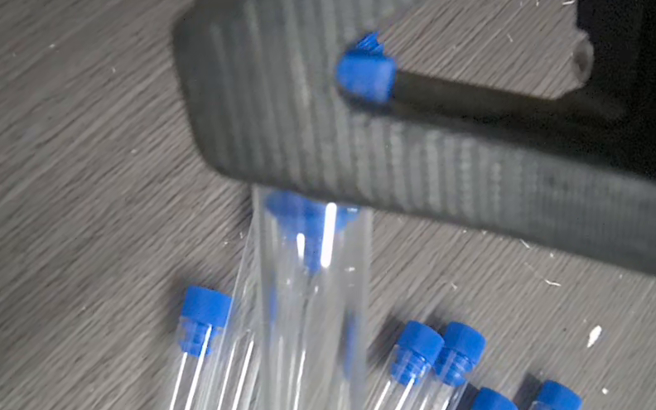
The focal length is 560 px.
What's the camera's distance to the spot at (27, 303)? Roughly 16.7 centimetres from the viewpoint.
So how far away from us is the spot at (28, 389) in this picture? It's about 16.2 centimetres away.
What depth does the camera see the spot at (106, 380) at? Close to 17.1 centimetres.
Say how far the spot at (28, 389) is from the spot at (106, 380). They're about 2.3 centimetres apart.
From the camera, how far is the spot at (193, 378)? 18.2 centimetres, roughly.
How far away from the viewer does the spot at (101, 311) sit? About 17.5 centimetres.
